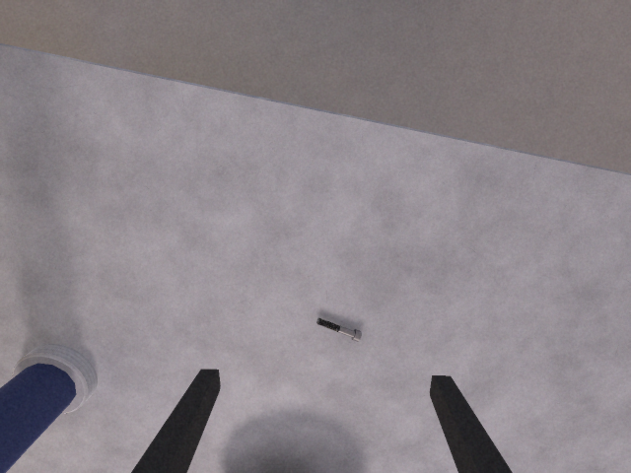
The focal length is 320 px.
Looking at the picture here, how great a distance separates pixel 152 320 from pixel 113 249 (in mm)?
93

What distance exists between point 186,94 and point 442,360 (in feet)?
1.317

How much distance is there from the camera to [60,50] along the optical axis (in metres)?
1.080

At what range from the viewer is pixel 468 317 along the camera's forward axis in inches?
14.22

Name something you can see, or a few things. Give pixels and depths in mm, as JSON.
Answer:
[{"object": "bolt", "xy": [340, 329], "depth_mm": 358}]

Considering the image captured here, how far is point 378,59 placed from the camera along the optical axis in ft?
3.507

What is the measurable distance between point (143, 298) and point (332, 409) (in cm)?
27.0

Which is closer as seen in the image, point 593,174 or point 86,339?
point 593,174

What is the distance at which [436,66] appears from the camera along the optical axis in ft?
3.516

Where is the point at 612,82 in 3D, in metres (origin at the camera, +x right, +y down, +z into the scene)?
(1.013, -0.526, 1.075)

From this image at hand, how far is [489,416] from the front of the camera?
1.322ft

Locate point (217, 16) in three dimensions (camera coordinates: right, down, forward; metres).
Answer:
(-0.324, -0.727, 1.040)

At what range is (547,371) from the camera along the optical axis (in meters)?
0.381

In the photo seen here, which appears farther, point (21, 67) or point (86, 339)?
point (86, 339)

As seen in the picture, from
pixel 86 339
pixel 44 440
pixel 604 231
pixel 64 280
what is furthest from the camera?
pixel 44 440

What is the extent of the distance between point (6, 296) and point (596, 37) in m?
1.619

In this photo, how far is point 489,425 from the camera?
0.407 metres

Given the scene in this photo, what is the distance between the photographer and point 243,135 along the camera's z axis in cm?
30.6
